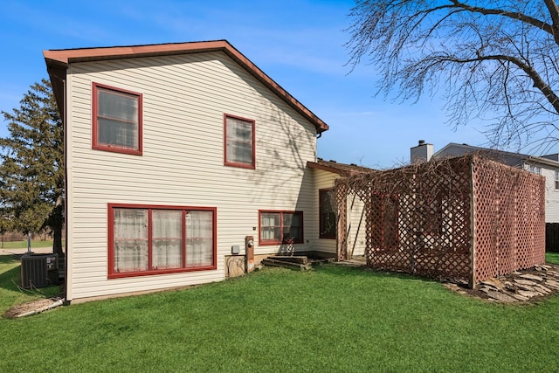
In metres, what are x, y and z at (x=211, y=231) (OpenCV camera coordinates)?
(-2.04, 1.37, 9.78)

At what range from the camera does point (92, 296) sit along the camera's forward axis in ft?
25.1

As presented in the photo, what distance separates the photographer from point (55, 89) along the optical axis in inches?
341

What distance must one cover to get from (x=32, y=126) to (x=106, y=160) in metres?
14.7

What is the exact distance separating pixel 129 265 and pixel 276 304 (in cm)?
407

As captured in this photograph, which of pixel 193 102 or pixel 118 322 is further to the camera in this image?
pixel 193 102

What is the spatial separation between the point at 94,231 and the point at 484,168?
9582mm

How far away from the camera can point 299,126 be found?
1270 centimetres

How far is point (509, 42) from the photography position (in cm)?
816

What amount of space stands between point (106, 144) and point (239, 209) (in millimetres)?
4275

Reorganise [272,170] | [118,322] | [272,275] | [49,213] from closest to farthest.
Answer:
[118,322] < [272,275] < [272,170] < [49,213]

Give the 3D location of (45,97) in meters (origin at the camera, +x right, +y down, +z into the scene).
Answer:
(-13.94, -5.31, 19.39)

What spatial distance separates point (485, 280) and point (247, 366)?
646cm

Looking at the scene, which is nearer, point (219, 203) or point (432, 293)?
point (432, 293)

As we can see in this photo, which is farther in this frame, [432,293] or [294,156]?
[294,156]

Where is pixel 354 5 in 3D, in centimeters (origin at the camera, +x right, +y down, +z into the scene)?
(207, -502, 902)

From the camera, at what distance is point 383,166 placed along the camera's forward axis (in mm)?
10016

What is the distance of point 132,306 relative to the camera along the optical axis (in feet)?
23.1

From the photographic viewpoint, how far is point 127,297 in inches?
313

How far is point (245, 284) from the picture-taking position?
338 inches

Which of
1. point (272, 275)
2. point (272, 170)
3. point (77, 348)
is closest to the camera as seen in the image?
point (77, 348)

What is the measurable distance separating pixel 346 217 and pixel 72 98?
8.79m

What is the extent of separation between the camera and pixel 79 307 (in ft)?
23.2
